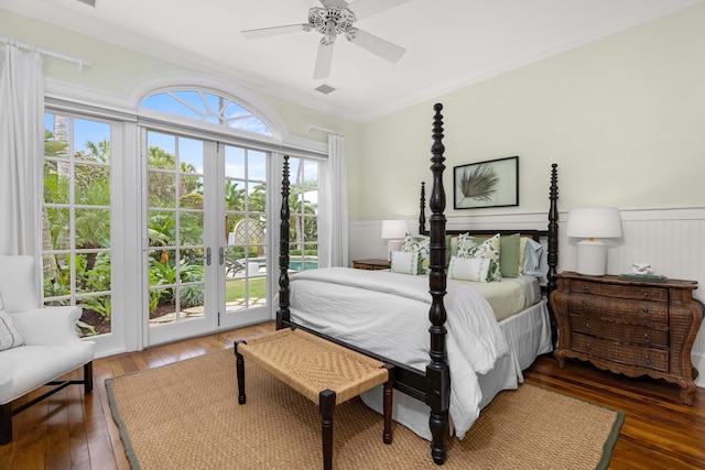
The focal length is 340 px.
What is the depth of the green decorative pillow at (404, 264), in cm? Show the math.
Opposite edges: (390, 264), (421, 265)
True span ≈ 31.6 cm
Apparent span = √((421 − 390)² + (265 − 264)²) = 31 px
Distance = focal length × true span / apparent span = 340 × 31.6 / 31 = 346.6 cm
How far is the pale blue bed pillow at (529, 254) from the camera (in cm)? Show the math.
Opposite edges: (531, 238), (530, 275)
True span ≈ 36.1 cm
Apparent span = √((531 − 530)² + (275 − 238)²) = 37 px
Distance = focal length × true span / apparent span = 340 × 36.1 / 37 = 331.7 cm
